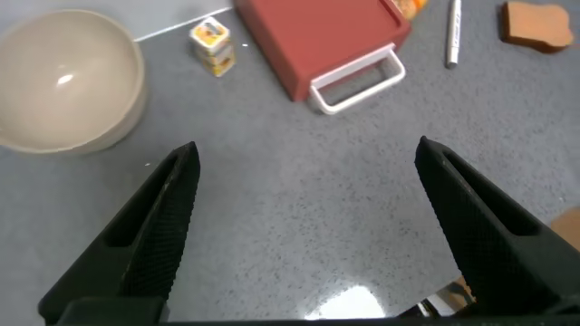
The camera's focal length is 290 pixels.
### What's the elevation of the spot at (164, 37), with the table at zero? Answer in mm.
0 mm

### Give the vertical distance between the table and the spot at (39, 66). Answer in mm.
59 mm

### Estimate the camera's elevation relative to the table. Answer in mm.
426 mm

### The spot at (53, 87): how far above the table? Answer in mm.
36 mm

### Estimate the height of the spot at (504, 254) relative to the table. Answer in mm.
352 mm

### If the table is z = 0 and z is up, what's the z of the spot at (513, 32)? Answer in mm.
21 mm

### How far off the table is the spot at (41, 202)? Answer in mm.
0 mm

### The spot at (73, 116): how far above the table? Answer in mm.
19 mm

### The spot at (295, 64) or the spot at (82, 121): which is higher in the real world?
the spot at (295, 64)

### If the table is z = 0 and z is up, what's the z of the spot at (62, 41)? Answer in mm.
69 mm

